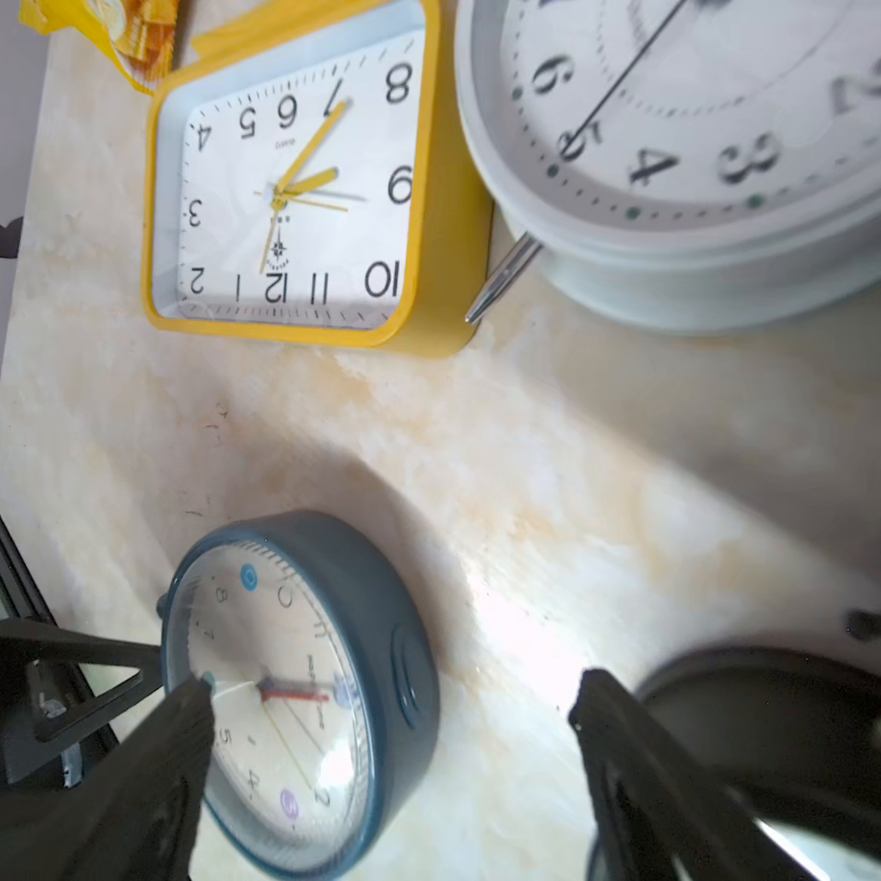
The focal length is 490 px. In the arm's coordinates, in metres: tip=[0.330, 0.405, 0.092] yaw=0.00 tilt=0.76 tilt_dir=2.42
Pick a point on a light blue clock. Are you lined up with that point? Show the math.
Light blue clock: at (287, 610)
Where the gripper would land, going straight down: (539, 597)
Gap right in the image ≈ -0.080 m
Gap up in the image ≈ -0.011 m
Image right, in the arm's axes = (cos(yaw), sin(yaw)) = (cos(0.00), sin(0.00)) = (1.000, 0.000)
Image up, in the arm's axes = (-sin(yaw), cos(yaw)) = (0.000, 1.000)
Move = gap right × image right + gap up × image up = -0.080 × (1.000, 0.000) + (-0.011) × (0.000, 1.000) = (-0.080, -0.011) m
Target = tip + move = (0.330, 0.405) + (-0.080, -0.011) = (0.250, 0.394) m
Length of the move = √((-0.080)² + (-0.011)²) = 0.081 m
Lined up (within 0.02 m)? 0.081 ≥ 0.02, so no
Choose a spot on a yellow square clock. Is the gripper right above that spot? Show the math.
Yellow square clock: at (321, 203)
Where the gripper would land, going straight down: (539, 597)
Gap right in the image ≈ -0.078 m
Gap up in the image ≈ 0.130 m
Image right, in the arm's axes = (cos(yaw), sin(yaw)) = (cos(0.00), sin(0.00)) = (1.000, 0.000)
Image up, in the arm's axes = (-sin(yaw), cos(yaw)) = (0.000, 1.000)
Move = gap right × image right + gap up × image up = -0.078 × (1.000, 0.000) + 0.130 × (0.000, 1.000) = (-0.078, 0.130) m
Target = tip + move = (0.330, 0.405) + (-0.078, 0.130) = (0.252, 0.535) m
Length of the move = √((-0.078)² + 0.130²) = 0.152 m
Lined up (within 0.02 m)? 0.152 ≥ 0.02, so no
